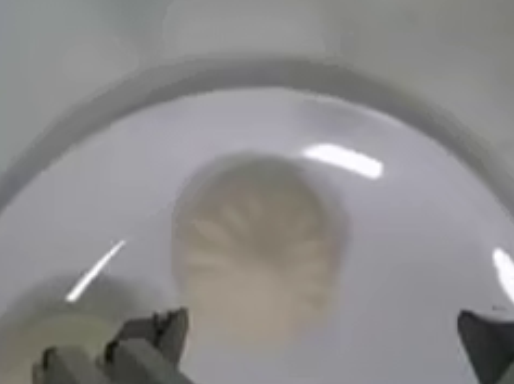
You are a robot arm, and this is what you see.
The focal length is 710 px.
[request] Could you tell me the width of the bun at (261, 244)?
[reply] 8.6 centimeters
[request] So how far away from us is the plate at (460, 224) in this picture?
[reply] 36.9 centimeters
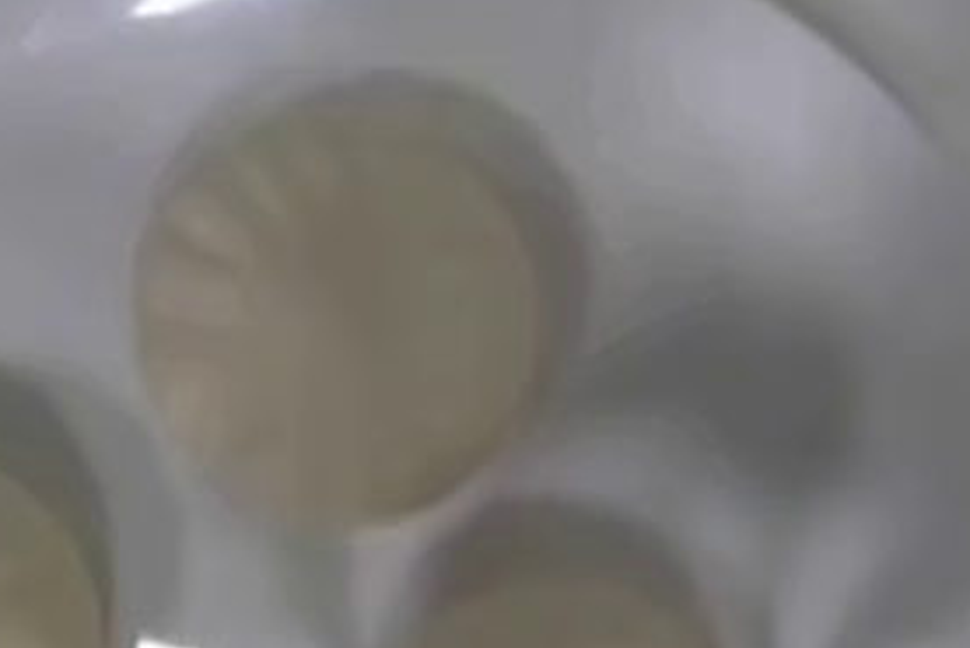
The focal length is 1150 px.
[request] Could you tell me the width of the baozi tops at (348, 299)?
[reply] 8.4 centimeters
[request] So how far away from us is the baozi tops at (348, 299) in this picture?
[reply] 23.7 centimeters
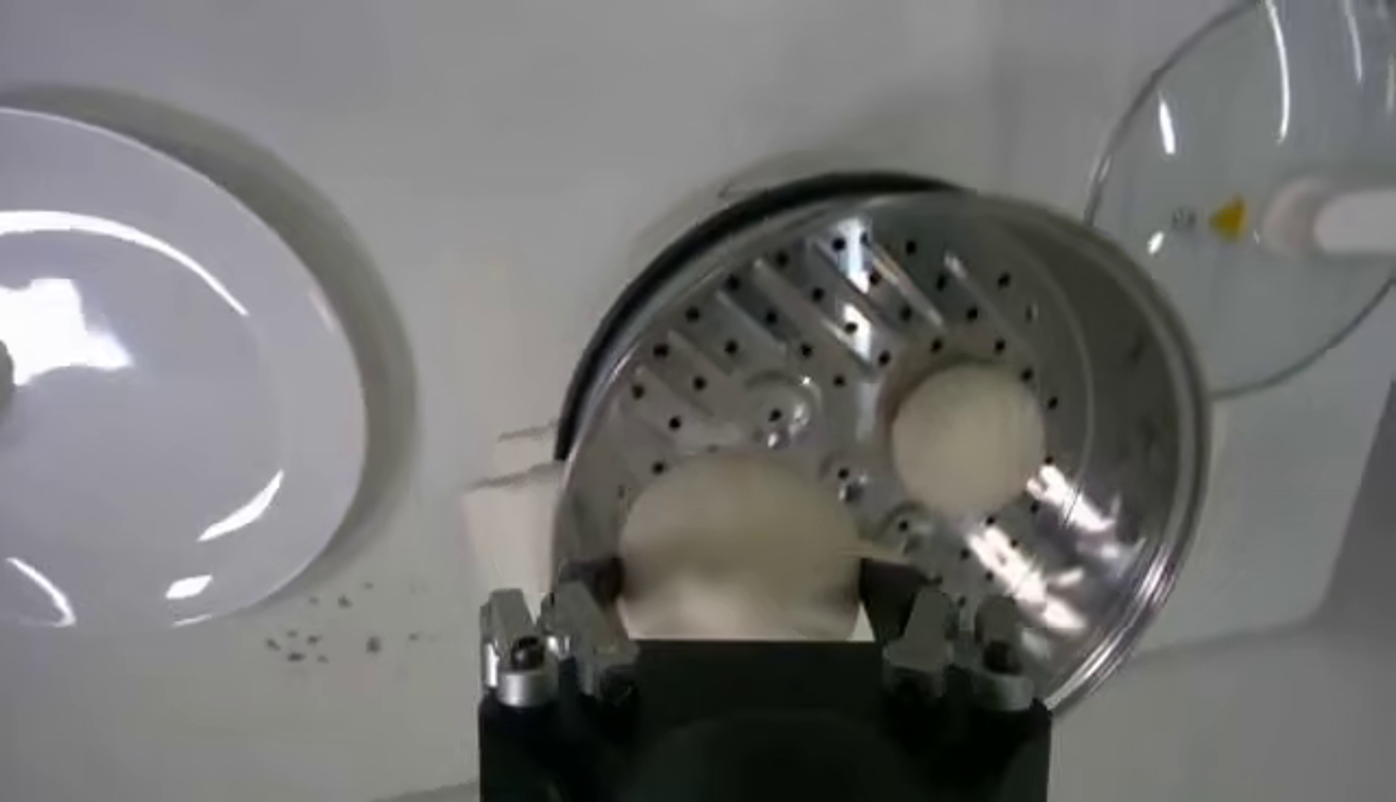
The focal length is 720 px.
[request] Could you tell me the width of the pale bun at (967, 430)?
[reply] 7.2 centimeters
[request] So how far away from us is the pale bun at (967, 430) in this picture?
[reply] 33.6 centimeters
